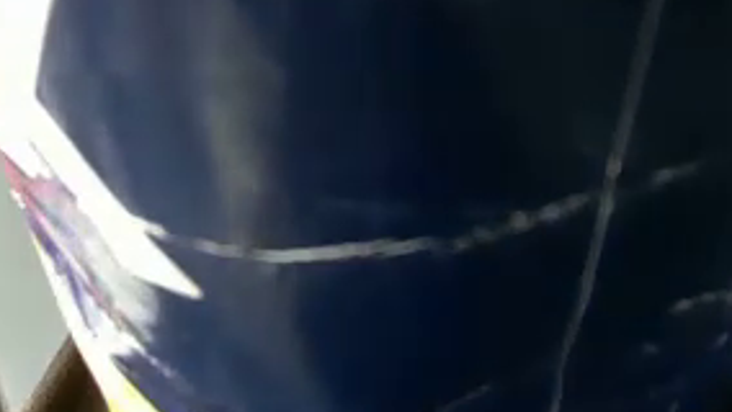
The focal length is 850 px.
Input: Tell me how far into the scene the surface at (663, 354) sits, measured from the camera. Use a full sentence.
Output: The distance between the camera and the surface at (663, 354) comes out to 6.2 centimetres.
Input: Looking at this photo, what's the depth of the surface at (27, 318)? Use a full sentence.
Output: The scene depth at the surface at (27, 318) is 23.2 centimetres.
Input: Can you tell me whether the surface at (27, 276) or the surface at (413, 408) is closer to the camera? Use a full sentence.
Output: When the surface at (27, 276) and the surface at (413, 408) are compared by distance to the camera, the closer is the surface at (413, 408).
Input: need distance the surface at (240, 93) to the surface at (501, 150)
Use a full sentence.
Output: Going straight from the surface at (240, 93) to the surface at (501, 150) covers 1.4 centimetres.
